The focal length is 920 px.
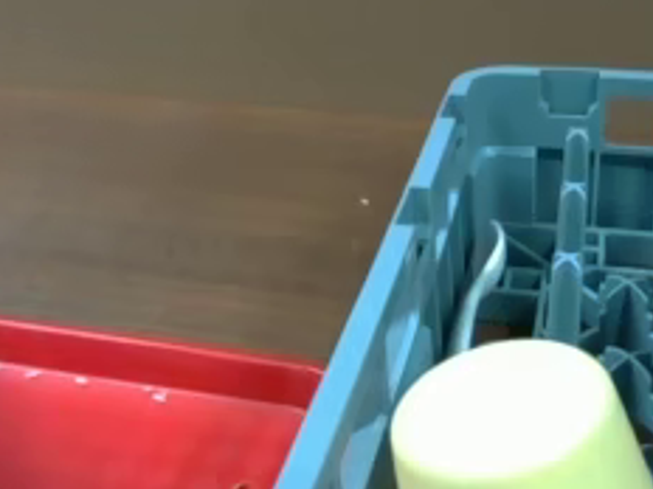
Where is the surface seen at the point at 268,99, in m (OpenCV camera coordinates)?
(-0.042, -0.111, 0.692)

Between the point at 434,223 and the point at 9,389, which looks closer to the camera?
the point at 434,223

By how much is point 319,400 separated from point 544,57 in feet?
1.404

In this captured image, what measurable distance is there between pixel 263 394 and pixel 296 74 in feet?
1.102

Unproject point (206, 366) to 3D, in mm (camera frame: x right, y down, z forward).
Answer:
(-50, 51, 404)

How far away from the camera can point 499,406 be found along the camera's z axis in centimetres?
22.4

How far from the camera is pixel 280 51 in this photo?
26.30 inches

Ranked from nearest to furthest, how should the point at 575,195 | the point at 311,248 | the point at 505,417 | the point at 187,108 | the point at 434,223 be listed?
1. the point at 505,417
2. the point at 434,223
3. the point at 575,195
4. the point at 311,248
5. the point at 187,108

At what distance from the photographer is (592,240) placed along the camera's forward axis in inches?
17.94

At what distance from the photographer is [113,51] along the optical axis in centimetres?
71.5

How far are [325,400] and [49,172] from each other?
0.423m

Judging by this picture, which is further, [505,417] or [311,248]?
[311,248]

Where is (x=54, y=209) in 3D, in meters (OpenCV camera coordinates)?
(-0.162, -0.023, 0.567)

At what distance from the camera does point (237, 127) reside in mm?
655

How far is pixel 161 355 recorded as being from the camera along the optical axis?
0.410 metres

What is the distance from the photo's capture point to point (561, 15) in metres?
0.587

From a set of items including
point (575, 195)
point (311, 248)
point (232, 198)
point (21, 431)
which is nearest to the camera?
point (21, 431)

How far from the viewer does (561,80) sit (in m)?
0.433

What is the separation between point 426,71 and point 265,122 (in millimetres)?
121

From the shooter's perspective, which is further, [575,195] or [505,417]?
[575,195]

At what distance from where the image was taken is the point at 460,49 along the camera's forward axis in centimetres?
62.2

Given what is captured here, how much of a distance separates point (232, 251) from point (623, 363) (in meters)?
0.235

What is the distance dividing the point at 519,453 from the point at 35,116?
575 millimetres
